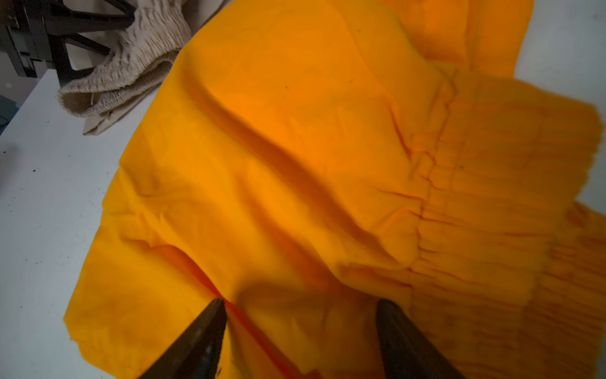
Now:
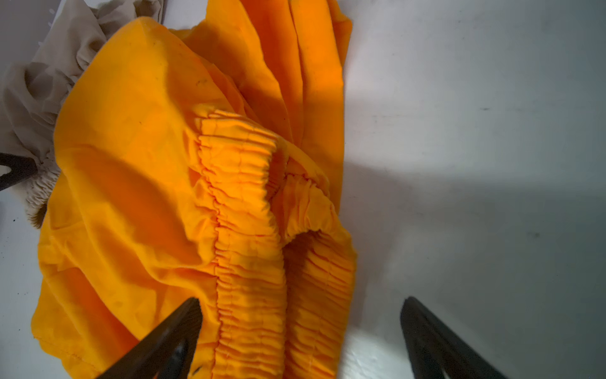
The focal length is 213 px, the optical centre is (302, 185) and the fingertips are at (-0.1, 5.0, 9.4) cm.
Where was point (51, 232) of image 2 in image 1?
[138, 199]
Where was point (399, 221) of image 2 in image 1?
out of view
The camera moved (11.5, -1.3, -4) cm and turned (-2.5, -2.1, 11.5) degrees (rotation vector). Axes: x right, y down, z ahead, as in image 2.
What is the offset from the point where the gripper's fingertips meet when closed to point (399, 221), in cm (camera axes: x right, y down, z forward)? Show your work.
In image 1: out of view, so can't triangulate
Depth ~ 12.3 cm
Right of the camera ~ 5.6 cm
Down from the camera ~ 1.9 cm
From the fingertips = (right, down, depth) - fingertips = (5.6, 1.9, 12.3) - (-0.1, 5.0, 9.4) = (5.7, -3.1, 2.9) cm
Would the fingertips close on that exact spot? no
